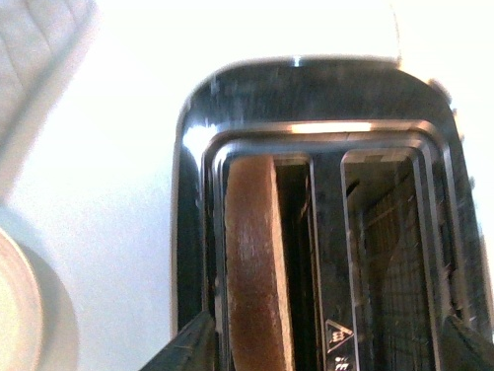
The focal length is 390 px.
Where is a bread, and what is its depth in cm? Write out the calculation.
Location: (257, 290)
Opposite edges: (227, 280), (286, 274)
Size in the image = sqrt((286 - 227)^2 + (280 - 274)^2) = 59 px
Real size: about 2.3 cm
Depth = focal length * real size / size in the image = 390 * 2.3 / 59 = 15.2 cm
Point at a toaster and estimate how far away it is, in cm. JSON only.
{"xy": [329, 136], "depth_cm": 19.7}
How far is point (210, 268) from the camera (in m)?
0.185
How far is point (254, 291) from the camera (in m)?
0.147
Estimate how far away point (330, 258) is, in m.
0.189
